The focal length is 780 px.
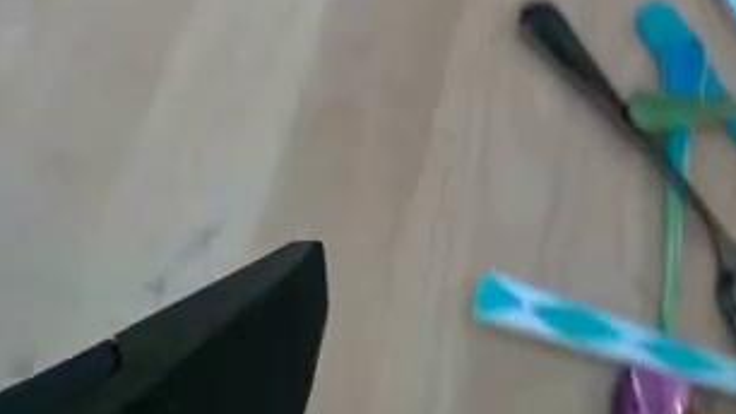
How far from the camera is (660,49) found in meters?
0.28

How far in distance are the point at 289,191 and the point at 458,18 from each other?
91 millimetres

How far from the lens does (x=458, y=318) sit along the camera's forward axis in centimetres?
25.4

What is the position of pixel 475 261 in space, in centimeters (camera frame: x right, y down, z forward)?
(3.6, 1.8, 26.0)

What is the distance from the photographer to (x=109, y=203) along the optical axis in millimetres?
264

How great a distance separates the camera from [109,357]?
0.254 feet

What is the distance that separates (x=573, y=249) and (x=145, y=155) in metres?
0.14

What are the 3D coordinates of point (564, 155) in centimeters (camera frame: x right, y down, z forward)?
(7.0, -1.8, 27.2)

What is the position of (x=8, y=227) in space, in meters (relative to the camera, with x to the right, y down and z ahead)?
(-0.108, 0.005, 0.261)

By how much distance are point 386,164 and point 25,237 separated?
0.11 m

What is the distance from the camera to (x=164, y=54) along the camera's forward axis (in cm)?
28.1

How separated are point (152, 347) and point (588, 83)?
0.23 metres

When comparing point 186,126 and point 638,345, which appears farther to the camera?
point 186,126

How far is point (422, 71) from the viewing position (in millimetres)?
281

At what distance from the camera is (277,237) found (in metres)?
0.26

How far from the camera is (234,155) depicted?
0.27m

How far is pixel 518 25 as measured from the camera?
0.943 feet

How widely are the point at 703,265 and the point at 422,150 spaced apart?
0.11 m

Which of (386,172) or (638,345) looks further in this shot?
(386,172)

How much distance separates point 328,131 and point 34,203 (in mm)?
93

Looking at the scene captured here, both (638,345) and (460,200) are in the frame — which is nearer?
(638,345)
